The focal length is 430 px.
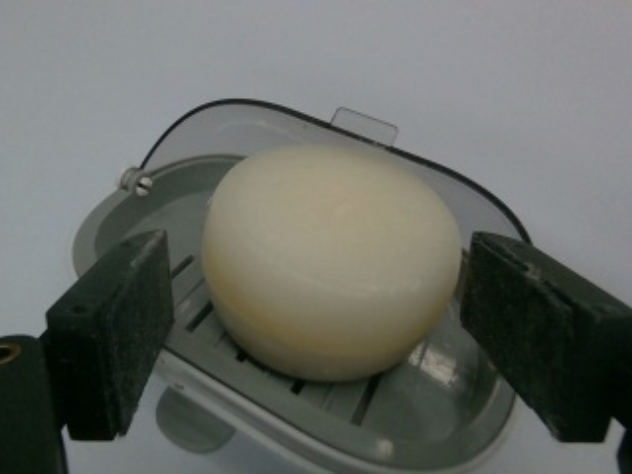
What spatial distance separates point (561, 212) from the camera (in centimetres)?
18.0

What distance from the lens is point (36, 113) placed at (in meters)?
0.217

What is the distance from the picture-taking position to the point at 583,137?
197 mm

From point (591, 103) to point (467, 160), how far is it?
0.068 metres

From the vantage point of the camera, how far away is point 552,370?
0.074 m

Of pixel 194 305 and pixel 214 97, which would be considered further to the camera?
pixel 214 97

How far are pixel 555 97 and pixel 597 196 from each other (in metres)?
0.054

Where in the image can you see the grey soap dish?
[447,394]

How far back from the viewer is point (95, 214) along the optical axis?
126 millimetres

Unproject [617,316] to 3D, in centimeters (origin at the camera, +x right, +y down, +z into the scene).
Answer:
(4.5, 1.2, 6.7)

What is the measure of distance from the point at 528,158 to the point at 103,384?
0.188m

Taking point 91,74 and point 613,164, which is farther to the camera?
point 91,74

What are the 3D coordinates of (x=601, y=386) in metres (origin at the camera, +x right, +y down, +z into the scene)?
(0.045, 0.023, 0.070)

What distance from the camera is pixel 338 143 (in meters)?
0.127

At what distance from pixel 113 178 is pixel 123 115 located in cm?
4.0

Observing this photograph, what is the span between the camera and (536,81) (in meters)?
0.213

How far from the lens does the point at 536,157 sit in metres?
0.193

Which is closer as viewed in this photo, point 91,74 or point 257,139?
point 257,139
